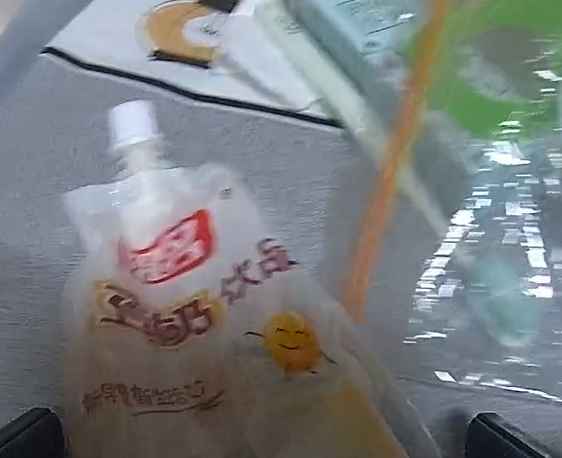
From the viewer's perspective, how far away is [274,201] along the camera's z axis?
20.8 centimetres

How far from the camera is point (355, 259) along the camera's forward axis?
0.192m

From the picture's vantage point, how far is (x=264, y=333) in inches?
6.26

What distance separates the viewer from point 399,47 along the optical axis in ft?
0.702

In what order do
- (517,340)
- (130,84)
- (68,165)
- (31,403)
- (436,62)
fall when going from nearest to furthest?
(31,403) < (517,340) < (436,62) < (68,165) < (130,84)

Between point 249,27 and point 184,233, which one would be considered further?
point 249,27

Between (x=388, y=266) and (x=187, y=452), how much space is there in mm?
86

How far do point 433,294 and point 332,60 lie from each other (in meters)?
0.107

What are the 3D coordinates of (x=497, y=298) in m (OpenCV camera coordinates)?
(0.065, 0.020, 0.176)

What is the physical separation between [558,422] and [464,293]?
0.160 feet

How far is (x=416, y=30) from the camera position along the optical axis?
21.9 cm

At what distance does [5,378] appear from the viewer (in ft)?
0.496

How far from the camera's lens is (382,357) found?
0.170 meters

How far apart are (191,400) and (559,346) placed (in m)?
0.106

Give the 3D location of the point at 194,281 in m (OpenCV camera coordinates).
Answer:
(-0.024, 0.014, 0.170)

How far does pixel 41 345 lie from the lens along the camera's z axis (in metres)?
0.164

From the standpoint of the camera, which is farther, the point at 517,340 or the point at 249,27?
the point at 249,27

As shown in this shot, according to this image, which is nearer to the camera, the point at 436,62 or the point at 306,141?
the point at 436,62

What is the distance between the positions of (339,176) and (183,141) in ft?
0.198

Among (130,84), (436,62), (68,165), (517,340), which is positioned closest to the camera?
(517,340)

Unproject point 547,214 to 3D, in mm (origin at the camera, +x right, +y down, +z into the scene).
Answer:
(78, -5, 169)

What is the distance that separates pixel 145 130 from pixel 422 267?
0.114 meters

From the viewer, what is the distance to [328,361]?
15.3 centimetres
